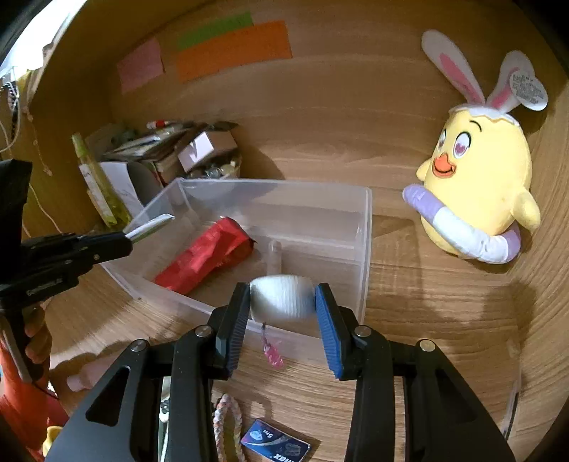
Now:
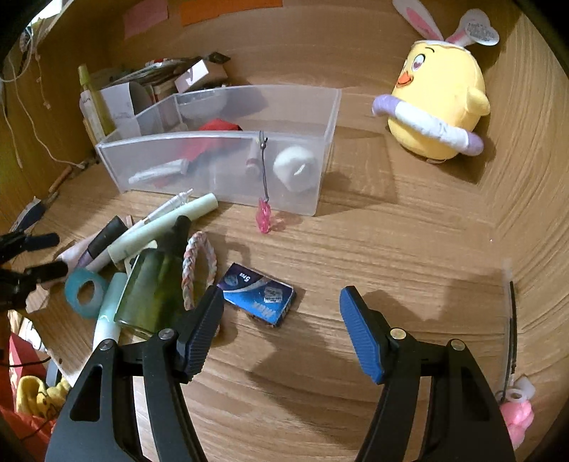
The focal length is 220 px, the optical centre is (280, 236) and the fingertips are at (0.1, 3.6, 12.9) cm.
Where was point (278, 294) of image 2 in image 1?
[296, 449]
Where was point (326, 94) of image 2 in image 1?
[355, 194]
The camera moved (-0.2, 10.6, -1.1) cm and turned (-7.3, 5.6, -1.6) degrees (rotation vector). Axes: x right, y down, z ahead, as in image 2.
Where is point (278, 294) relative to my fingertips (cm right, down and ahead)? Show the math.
Same point in image 1: (296, 449)
Lens distortion: too large to triangulate
Estimated depth ≈ 13.4 cm
Right of the camera = (x - centre x) · depth / focal length = (278 - 280) · 13.4 / 220 = -0.1 cm
Down from the camera = (y - centre y) · depth / focal length = (294 - 236) · 13.4 / 220 = 3.5 cm
Offset = (right, down, depth) - fingertips = (-0.1, 3.5, 13.4) - (0.1, 3.6, 12.9) = (-0.2, -0.1, 0.5) cm
Is that point where the fingertips would close? yes
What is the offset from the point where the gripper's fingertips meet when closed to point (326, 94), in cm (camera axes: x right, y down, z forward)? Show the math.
Same point in image 1: (355, 194)
Lens distortion: too large to triangulate
Estimated depth ≈ 22.5 cm
Right of the camera ≈ 5.7 cm
Down from the camera ≈ -17.5 cm
Offset = (right, down, depth) - fingertips = (5.7, -17.5, 22.5) - (0.1, 3.6, 12.9) = (5.6, -21.1, 9.6) cm
Is that point where the fingertips would close? no
